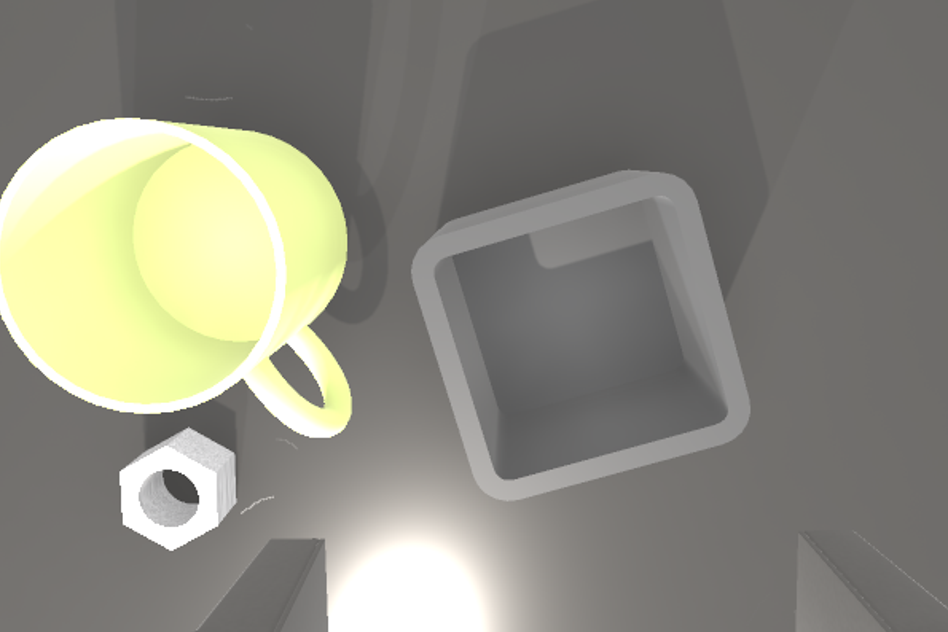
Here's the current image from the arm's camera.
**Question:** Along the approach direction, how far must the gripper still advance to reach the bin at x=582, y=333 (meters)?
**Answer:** Still 0.182 m.

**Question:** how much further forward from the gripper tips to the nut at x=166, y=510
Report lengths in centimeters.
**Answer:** Approximately 18.2 cm.

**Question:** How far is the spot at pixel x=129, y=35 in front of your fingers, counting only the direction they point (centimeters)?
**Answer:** Estimated 18.5 cm.

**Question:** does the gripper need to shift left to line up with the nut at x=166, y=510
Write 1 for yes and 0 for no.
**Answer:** 1

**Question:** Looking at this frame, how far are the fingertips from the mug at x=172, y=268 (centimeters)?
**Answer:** Estimated at 23.5 cm.

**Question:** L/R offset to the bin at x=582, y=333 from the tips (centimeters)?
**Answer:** 2.5 cm right, roughly.

